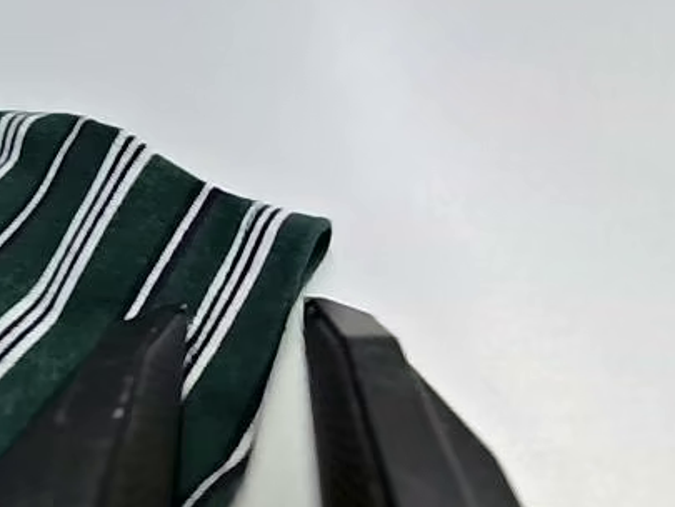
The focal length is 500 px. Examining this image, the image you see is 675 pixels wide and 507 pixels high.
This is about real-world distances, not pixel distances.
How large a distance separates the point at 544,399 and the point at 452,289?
0.089 ft

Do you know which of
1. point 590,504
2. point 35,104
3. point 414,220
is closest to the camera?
point 590,504

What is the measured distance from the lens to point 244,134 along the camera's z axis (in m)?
0.148

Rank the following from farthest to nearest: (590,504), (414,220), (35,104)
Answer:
1. (35,104)
2. (414,220)
3. (590,504)

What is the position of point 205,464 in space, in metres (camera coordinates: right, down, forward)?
(-0.024, 0.038, 0.088)

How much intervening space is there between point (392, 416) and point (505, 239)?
0.066 m

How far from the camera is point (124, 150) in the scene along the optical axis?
13.5 cm

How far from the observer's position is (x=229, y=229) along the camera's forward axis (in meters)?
0.121

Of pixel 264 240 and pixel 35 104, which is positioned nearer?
pixel 264 240

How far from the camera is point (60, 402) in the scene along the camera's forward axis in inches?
2.44

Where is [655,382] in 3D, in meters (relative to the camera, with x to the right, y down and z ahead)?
(0.056, 0.023, 0.100)

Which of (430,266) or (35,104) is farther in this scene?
(35,104)

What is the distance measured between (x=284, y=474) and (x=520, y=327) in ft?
0.181

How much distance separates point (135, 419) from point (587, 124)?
0.422 ft

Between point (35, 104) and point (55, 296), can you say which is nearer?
point (55, 296)

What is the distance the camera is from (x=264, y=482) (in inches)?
3.44

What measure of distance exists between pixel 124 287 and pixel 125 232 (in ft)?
0.050

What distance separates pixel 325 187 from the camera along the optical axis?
133 mm

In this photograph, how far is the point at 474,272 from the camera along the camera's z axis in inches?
4.56

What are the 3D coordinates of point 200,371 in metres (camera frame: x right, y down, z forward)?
(-0.028, 0.024, 0.099)

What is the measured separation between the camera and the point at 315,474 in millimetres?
88

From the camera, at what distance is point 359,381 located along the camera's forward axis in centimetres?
7.1

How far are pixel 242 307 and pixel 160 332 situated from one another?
32 millimetres
